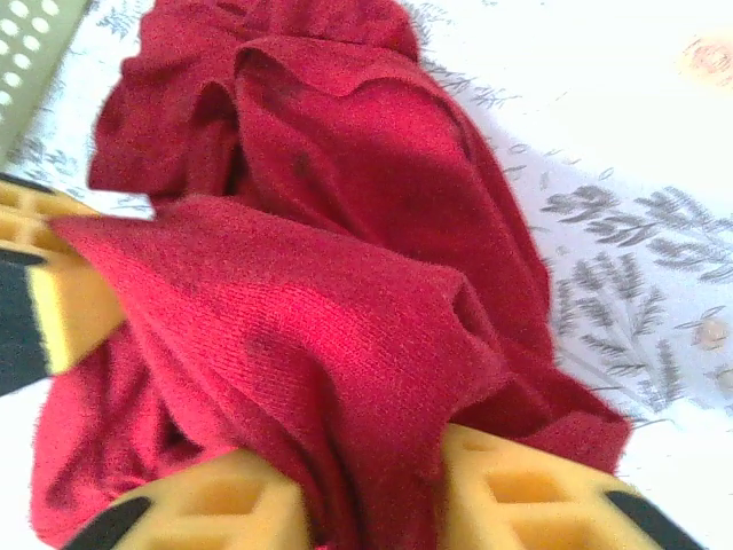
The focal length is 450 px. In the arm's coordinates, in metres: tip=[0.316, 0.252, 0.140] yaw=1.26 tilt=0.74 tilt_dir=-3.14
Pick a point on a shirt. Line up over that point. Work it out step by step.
Shirt: pixel (343, 287)
Where the gripper would land: (375, 445)
Offset right in the image ≈ 0.002 m
Offset up in the image ≈ 0.029 m
Image right, in the arm's axes = (cos(yaw), sin(yaw)) = (cos(1.26), sin(1.26)) = (0.306, 0.952)
Image up, in the arm's axes = (-sin(yaw), cos(yaw)) = (-0.952, 0.306)
Move = offset right × image right + offset up × image up = 0.002 × (0.306, 0.952) + 0.029 × (-0.952, 0.306) = (-0.027, 0.011) m
Goal = tip + move = (0.316, 0.252) + (-0.027, 0.011) = (0.289, 0.263) m
Distance to move = √((-0.027)² + 0.011²) = 0.029 m
Lined up to begin with (within 0.02 m)? 0.029 ≥ 0.02, so no
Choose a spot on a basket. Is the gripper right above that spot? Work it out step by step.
Basket: pixel (28, 47)
Where the gripper would land: (375, 445)
Offset right in the image ≈ -0.277 m
Offset up in the image ≈ 0.254 m
Image right, in the arm's axes = (cos(yaw), sin(yaw)) = (cos(1.26), sin(1.26)) = (0.306, 0.952)
Image up, in the arm's axes = (-sin(yaw), cos(yaw)) = (-0.952, 0.306)
Move = offset right × image right + offset up × image up = -0.277 × (0.306, 0.952) + 0.254 × (-0.952, 0.306) = (-0.327, -0.186) m
Goal = tip + move = (0.316, 0.252) + (-0.327, -0.186) = (-0.011, 0.066) m
Distance to move = √((-0.327)² + (-0.186)²) = 0.376 m
Lined up (within 0.02 m)? 0.376 ≥ 0.02, so no
